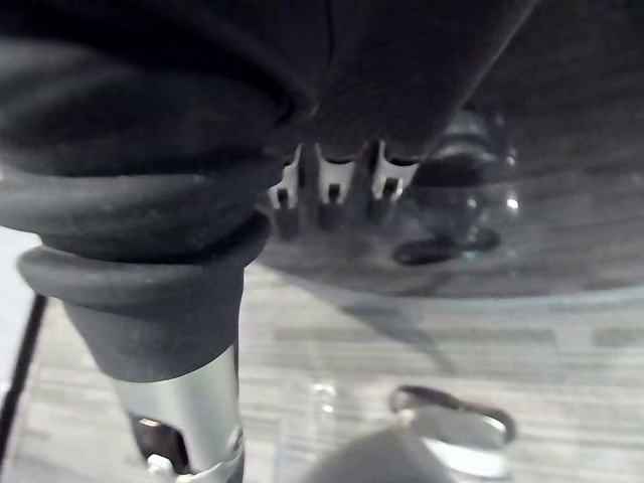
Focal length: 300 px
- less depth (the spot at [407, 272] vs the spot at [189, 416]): The spot at [189, 416].
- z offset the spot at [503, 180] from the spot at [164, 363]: 11 centimetres.
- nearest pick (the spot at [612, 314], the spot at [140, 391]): The spot at [140, 391].
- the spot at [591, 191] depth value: 17 centimetres.
